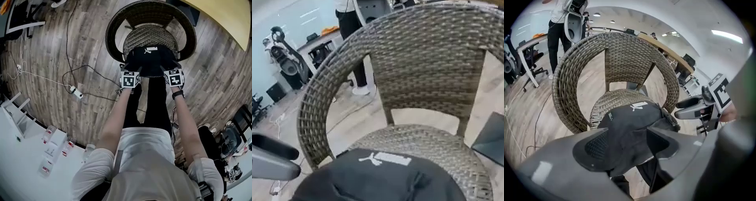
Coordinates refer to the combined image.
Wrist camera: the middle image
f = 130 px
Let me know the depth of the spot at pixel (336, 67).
35.8 cm
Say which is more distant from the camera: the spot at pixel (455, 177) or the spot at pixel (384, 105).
The spot at pixel (384, 105)
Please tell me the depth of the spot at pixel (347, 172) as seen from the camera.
19.9 cm
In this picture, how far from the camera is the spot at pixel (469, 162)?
21.3 cm
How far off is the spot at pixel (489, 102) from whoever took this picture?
79.1 cm
